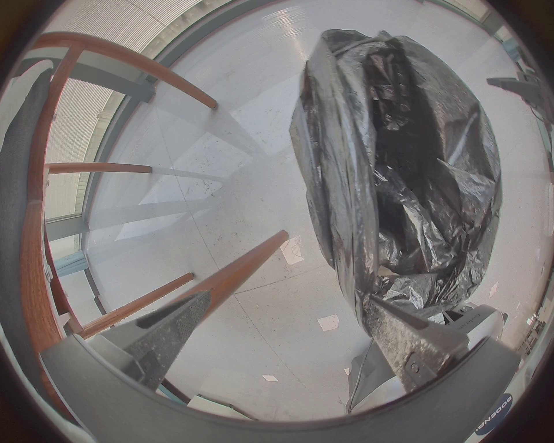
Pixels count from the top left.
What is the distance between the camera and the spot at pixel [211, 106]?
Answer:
13.2 inches
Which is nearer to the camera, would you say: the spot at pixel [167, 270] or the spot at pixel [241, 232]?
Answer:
The spot at pixel [241, 232]
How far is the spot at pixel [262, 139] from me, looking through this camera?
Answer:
13.5 inches
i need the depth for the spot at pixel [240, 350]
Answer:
19.8 inches
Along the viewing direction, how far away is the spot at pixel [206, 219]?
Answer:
16.5 inches
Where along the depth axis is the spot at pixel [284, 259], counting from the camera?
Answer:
15.1 inches
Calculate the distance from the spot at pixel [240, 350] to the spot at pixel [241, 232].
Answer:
20.6 inches
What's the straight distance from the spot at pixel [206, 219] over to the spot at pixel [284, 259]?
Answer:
9.9 inches
